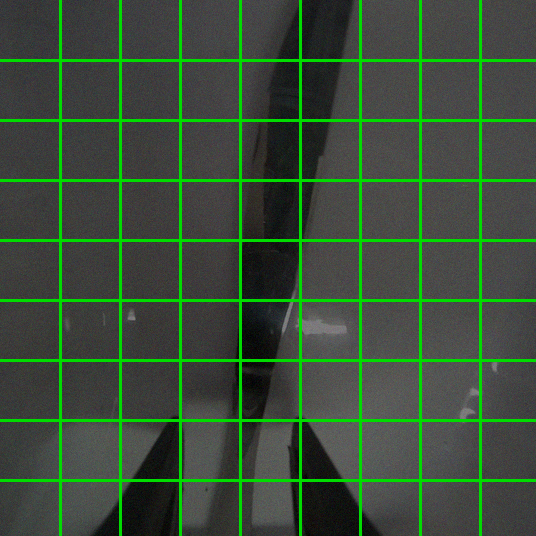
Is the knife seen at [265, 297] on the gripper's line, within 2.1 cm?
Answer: No
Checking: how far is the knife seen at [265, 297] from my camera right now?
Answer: 8.1 cm
